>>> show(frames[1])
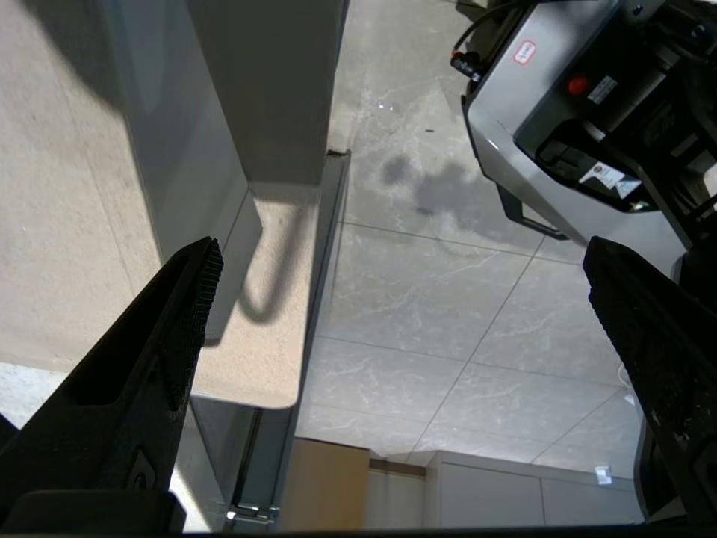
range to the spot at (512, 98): 0.73 meters
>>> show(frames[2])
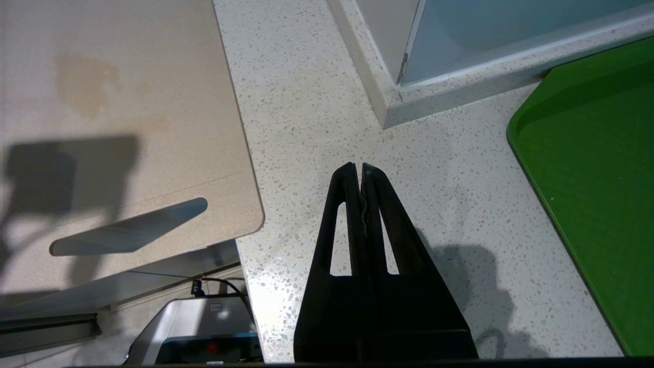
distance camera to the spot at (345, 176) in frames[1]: 1.10 meters
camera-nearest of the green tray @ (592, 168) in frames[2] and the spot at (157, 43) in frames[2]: the green tray @ (592, 168) in frames[2]
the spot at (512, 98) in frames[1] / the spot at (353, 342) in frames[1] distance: 1.21 meters
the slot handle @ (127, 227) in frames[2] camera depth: 0.32 meters
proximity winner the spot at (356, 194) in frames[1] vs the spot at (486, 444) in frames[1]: the spot at (356, 194) in frames[1]
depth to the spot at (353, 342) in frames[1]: 1.79 meters
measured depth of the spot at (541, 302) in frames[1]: 1.46 meters
